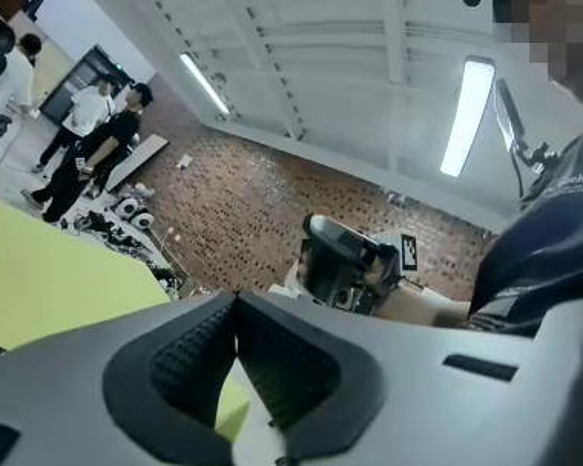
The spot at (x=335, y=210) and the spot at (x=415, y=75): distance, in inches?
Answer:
65.2
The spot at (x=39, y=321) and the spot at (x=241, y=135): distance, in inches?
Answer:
153.8
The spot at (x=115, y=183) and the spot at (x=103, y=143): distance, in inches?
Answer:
128.5
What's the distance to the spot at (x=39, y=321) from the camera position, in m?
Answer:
0.255
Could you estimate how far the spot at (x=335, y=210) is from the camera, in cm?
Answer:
283.2
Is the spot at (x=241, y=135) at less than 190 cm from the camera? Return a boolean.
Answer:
false
